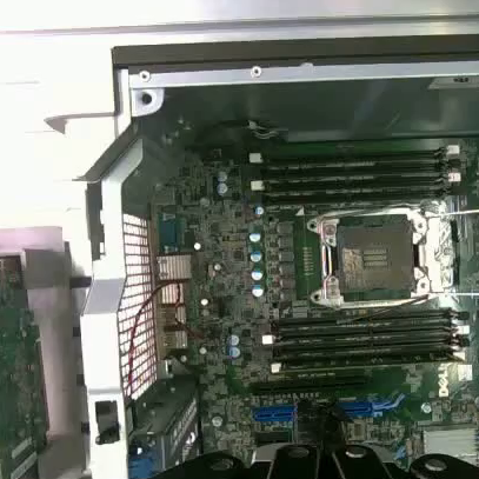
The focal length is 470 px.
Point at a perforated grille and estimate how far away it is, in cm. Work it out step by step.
Pixel: (139, 285)
Endpoints: (130, 215), (140, 393)
Size in the image = √((140 − 130)² + (393 − 215)²) = 178 px
Real size ≈ 10.8 cm
Distance from the camera = focal length × real size / size in the image = 470 × 10.8 / 178 = 28.5 cm
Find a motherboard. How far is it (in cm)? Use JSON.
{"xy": [361, 285], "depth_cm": 35.9}
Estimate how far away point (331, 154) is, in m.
0.356
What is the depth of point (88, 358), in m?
0.207
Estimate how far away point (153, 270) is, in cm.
32.2
